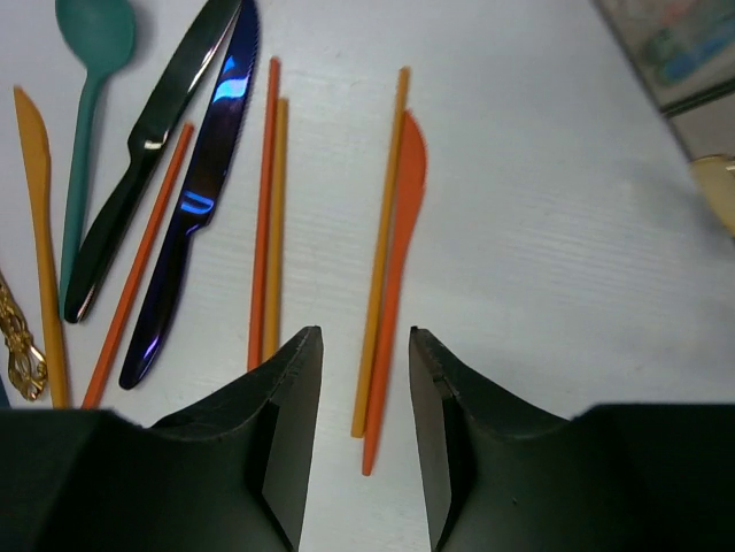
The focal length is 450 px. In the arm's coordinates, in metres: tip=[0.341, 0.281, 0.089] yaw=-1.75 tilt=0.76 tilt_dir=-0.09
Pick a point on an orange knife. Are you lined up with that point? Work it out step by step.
Orange knife: pixel (401, 246)
Where the gripper would land if it went straight down: (379, 298)
Gap right in the picture ≈ 0.010 m
Gap up in the picture ≈ 0.026 m
Picture right, in the arm's axes = (cos(yaw), sin(yaw)) = (cos(-1.75), sin(-1.75)) = (-0.178, -0.984)
Picture up, in the arm's axes = (-sin(yaw), cos(yaw)) = (0.984, -0.178)
Move = gap right × picture right + gap up × picture up = 0.010 × (-0.178, -0.984) + 0.026 × (0.984, -0.178) = (0.024, -0.014) m
Goal = tip + move = (0.341, 0.281) + (0.024, -0.014) = (0.365, 0.267) m
Distance to move = √(0.024² + (-0.014)²) = 0.028 m
Lined up (within 0.02 m)? 0.028 ≥ 0.02, so no
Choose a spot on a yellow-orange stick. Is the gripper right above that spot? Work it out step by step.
Yellow-orange stick: pixel (381, 230)
Where the gripper would land if it went straight down: (379, 298)
Gap right in the picture ≈ 0.001 m
Gap up in the picture ≈ 0.035 m
Picture right, in the arm's axes = (cos(yaw), sin(yaw)) = (cos(-1.75), sin(-1.75)) = (-0.178, -0.984)
Picture up, in the arm's axes = (-sin(yaw), cos(yaw)) = (0.984, -0.178)
Move = gap right × picture right + gap up × picture up = 0.001 × (-0.178, -0.984) + 0.035 × (0.984, -0.178) = (0.034, -0.007) m
Goal = tip + move = (0.341, 0.281) + (0.034, -0.007) = (0.375, 0.274) m
Distance to move = √(0.034² + (-0.007)²) = 0.035 m
Lined up (within 0.02 m)? 0.035 ≥ 0.02, so no
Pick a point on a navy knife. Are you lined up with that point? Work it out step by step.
Navy knife: pixel (201, 201)
Where the gripper would land if it went straight down: (379, 298)
Gap right in the picture ≈ -0.091 m
Gap up in the picture ≈ 0.051 m
Picture right, in the arm's axes = (cos(yaw), sin(yaw)) = (cos(-1.75), sin(-1.75)) = (-0.178, -0.984)
Picture up, in the arm's axes = (-sin(yaw), cos(yaw)) = (0.984, -0.178)
Move = gap right × picture right + gap up × picture up = -0.091 × (-0.178, -0.984) + 0.051 × (0.984, -0.178) = (0.066, 0.080) m
Goal = tip + move = (0.341, 0.281) + (0.066, 0.080) = (0.407, 0.361) m
Distance to move = √(0.066² + 0.080²) = 0.104 m
Lined up (within 0.02 m)? 0.104 ≥ 0.02, so no
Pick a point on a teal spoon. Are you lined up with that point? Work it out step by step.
Teal spoon: pixel (93, 47)
Where the gripper would land if it went straight down: (379, 298)
Gap right in the picture ≈ -0.139 m
Gap up in the picture ≈ 0.125 m
Picture right, in the arm's axes = (cos(yaw), sin(yaw)) = (cos(-1.75), sin(-1.75)) = (-0.178, -0.984)
Picture up, in the arm's axes = (-sin(yaw), cos(yaw)) = (0.984, -0.178)
Move = gap right × picture right + gap up × picture up = -0.139 × (-0.178, -0.984) + 0.125 × (0.984, -0.178) = (0.148, 0.115) m
Goal = tip + move = (0.341, 0.281) + (0.148, 0.115) = (0.489, 0.396) m
Distance to move = √(0.148² + 0.115²) = 0.187 m
Lined up (within 0.02 m)? 0.187 ≥ 0.02, so no
